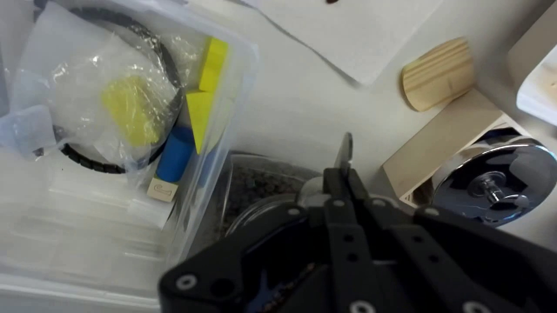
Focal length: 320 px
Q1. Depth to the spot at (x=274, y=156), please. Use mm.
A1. 388 mm

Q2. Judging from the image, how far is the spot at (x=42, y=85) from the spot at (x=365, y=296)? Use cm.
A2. 32.3 cm

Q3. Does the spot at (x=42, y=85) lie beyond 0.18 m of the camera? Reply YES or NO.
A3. YES

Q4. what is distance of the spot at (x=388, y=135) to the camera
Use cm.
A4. 37.6 cm

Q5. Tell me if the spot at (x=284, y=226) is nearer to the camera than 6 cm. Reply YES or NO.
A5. NO

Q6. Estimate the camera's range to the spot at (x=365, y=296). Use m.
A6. 0.072 m

